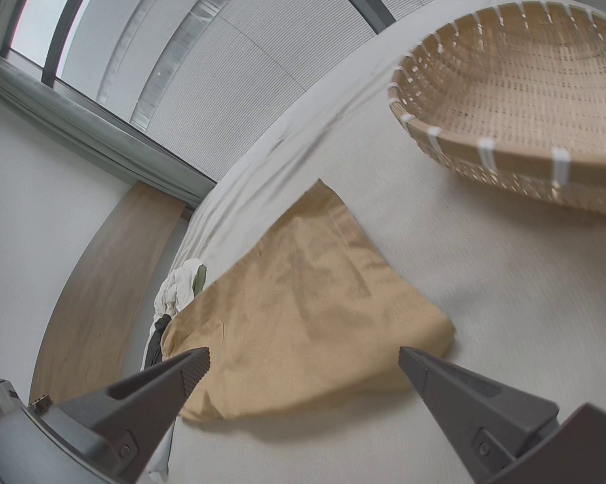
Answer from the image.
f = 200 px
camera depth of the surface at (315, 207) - 25 cm
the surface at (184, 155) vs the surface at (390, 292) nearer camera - the surface at (390, 292)
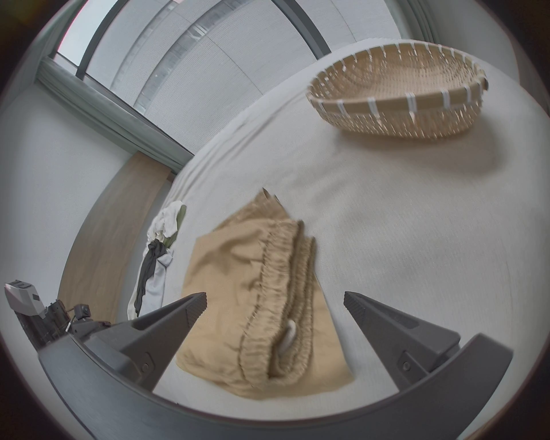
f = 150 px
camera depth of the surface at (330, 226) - 15 cm
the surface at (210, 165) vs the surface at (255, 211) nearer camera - the surface at (255, 211)
